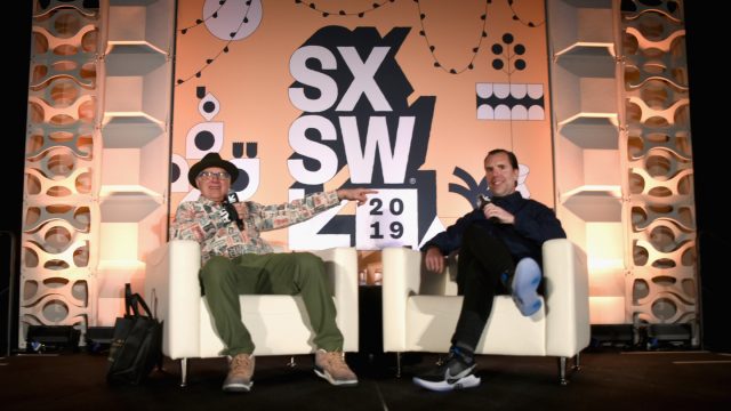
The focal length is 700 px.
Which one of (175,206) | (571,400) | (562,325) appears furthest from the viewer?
(175,206)

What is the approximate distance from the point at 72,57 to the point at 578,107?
354 centimetres

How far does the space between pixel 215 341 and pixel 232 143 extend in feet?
7.23

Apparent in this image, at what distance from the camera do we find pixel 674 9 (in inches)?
198

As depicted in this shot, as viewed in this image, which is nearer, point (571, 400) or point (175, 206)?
point (571, 400)

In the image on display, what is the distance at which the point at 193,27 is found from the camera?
199 inches

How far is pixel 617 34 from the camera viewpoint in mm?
4906

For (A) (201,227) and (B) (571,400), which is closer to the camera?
(B) (571,400)

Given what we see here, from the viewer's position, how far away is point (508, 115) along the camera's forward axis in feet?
16.3

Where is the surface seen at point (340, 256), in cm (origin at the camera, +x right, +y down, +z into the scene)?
(-12, 24, 330)

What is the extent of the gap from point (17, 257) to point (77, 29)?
165 cm

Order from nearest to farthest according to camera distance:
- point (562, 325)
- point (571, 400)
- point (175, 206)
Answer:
point (571, 400) < point (562, 325) < point (175, 206)

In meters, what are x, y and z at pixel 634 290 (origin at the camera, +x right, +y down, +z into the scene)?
(1.88, 0.59, 4.86)

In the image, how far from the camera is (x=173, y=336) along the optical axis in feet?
9.63

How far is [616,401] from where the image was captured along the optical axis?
244 centimetres

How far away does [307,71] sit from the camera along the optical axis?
498 cm

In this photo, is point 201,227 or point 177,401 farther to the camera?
point 201,227

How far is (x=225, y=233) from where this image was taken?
11.4ft

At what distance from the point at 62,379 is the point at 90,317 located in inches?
61.4

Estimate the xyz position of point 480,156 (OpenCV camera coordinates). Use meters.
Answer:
(0.82, -0.34, 4.95)

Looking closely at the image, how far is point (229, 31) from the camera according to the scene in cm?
504

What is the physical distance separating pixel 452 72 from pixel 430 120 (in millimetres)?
397

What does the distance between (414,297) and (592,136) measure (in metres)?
2.28
